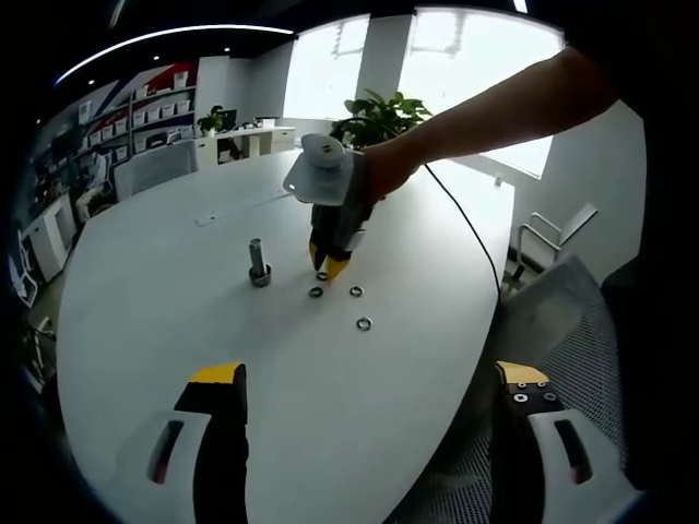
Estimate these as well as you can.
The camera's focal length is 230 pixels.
**Question:** Depth reading at the spot at pixel (274, 123)? In centimeters, please. Number only.
**Answer:** 338.6

**Question:** The spot at pixel (289, 104) is it farther from camera than the spot at pixel (336, 88)? (yes/no)
**Answer:** Yes

**Question:** Tell me the distance from the camera to the spot at pixel (471, 448). In centimeters, please. Number only.
**Answer:** 15.6

**Question:** What depth does the camera see the spot at pixel (505, 246) at? In centimeters, please. Number only.
**Answer:** 53.6

**Question:** Distance from camera: which is greater, the spot at pixel (447, 389) or the spot at pixel (303, 325)?
**Answer:** spot at pixel (303, 325)

